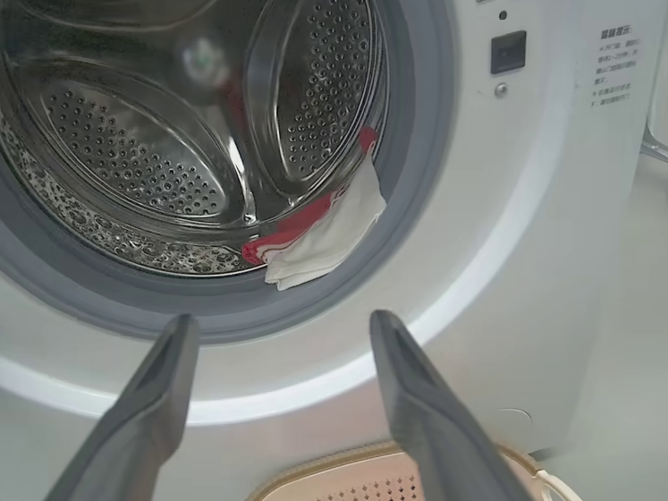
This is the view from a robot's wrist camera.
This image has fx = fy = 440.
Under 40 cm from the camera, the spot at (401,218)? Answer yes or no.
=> yes
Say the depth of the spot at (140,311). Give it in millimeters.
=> ~303 mm
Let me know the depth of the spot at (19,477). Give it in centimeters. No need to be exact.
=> ~34 cm
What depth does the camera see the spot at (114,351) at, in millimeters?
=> ~318 mm
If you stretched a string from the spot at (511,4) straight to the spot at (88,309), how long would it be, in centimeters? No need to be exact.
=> ~33 cm
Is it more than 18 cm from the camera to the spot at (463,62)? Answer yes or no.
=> yes
